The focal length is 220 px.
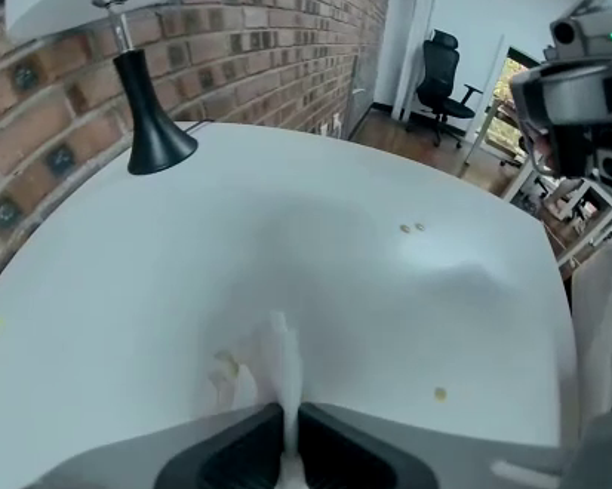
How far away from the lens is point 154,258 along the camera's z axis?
153 millimetres

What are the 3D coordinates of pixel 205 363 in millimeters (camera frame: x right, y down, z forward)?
(-57, 66, 106)

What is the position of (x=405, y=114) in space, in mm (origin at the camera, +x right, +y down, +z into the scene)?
(1200, -1597, 2558)

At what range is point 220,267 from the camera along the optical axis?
15.1 cm

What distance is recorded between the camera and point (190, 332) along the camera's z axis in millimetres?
117

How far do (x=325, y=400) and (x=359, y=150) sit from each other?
27.9 cm

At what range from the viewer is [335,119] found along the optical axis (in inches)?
53.95

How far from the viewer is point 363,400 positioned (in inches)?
3.92

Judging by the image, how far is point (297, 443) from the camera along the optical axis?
7.8 cm

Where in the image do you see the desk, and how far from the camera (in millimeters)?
(83,304), 121 millimeters

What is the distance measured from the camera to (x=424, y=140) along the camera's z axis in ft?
7.698

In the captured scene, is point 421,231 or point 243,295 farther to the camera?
point 421,231

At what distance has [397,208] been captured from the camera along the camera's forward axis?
0.687 ft

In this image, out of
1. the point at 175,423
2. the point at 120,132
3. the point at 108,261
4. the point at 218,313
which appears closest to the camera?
the point at 175,423

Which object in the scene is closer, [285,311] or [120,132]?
[285,311]

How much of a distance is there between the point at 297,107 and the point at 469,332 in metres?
0.926

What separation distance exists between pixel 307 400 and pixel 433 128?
3.312m

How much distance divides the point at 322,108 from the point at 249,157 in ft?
3.390
